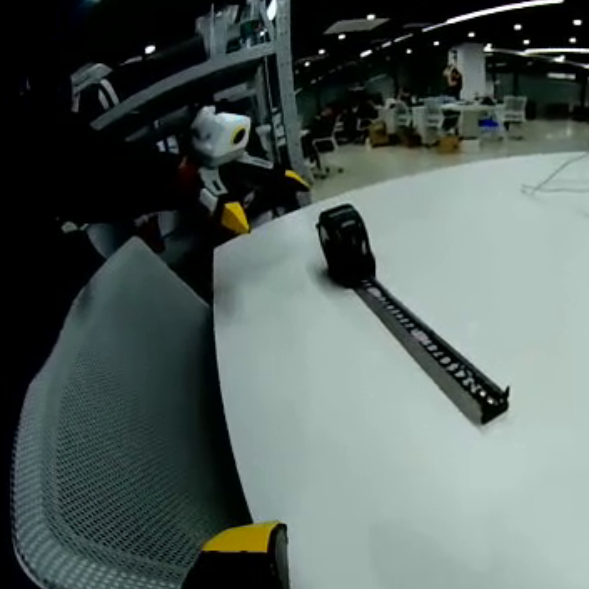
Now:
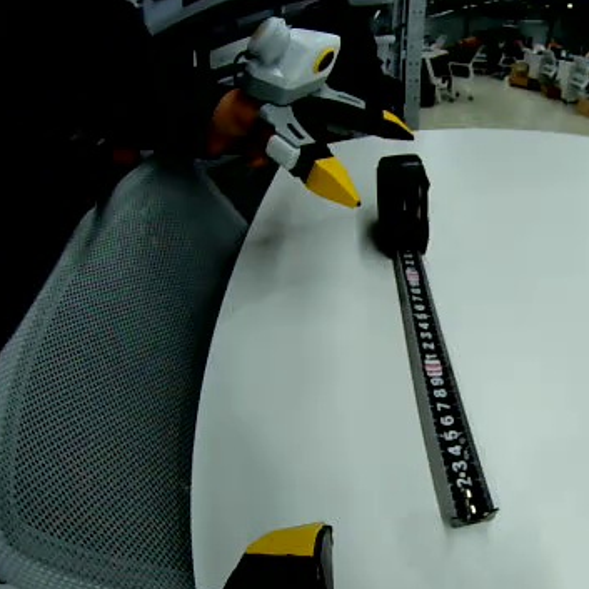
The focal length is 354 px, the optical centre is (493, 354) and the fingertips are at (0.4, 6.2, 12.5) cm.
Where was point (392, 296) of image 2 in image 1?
[364, 310]
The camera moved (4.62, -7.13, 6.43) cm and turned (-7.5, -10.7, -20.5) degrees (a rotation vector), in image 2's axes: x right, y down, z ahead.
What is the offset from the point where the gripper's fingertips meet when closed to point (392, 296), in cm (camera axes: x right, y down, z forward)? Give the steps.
Same point in image 1: (364, 310)
Lens distortion: small
With the camera's turn undone = (364, 310) rotated by (7.5, 10.7, 20.5) degrees = (462, 235)
Disparity in x = 462 − 392 = 70 px
Pixels from centre = 462 − 493 = -31 px
Depth = (focal length × move right − pixels from centre × move ahead) / disparity = (354 × 4.62 − (-31) × 6.43) / 70 = (1635.48 − (-199.33)) / 70 = 1834.81 / 70 = 26.2 cm
Right of the camera ≈ -7.7 cm
Down from the camera ≈ -4.5 cm
From the fingertips = (right, down, depth) − fingertips = (-7.7, -4.5, 26.2) − (0.4, 6.2, 12.5) = (-8.1, -10.7, 13.7) cm
Between the fingers? no
